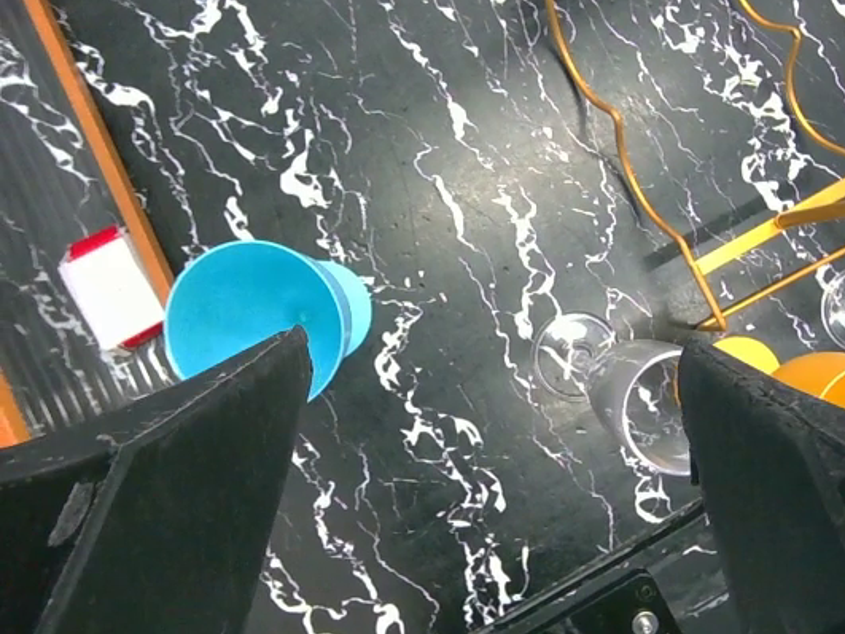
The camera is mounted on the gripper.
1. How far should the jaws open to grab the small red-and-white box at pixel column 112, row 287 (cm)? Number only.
5.1
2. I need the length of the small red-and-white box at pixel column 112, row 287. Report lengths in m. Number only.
0.083
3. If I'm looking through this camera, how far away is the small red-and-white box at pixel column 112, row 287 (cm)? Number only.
42.3
